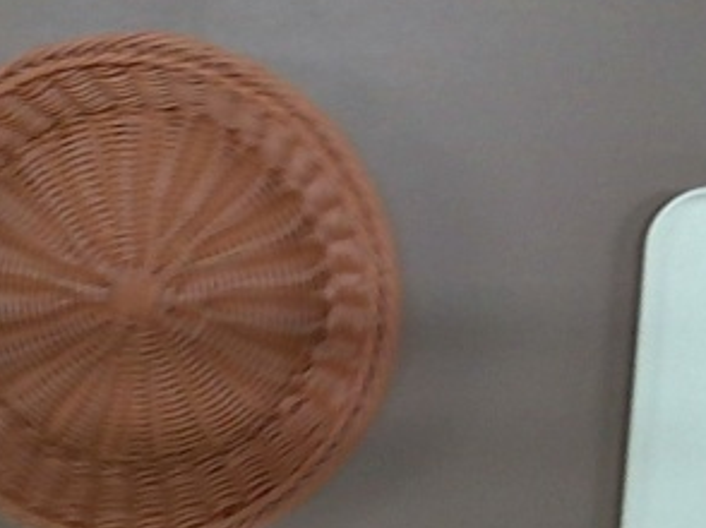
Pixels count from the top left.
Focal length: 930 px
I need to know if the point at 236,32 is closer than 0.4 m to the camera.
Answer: no
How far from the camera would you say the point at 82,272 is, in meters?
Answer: approx. 0.539 m
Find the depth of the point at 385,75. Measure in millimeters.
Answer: approx. 553 mm
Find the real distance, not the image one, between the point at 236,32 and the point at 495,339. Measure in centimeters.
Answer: approx. 23.9 cm
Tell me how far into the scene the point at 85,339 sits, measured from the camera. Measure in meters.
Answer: approx. 0.544 m
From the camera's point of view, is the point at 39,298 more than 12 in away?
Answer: yes
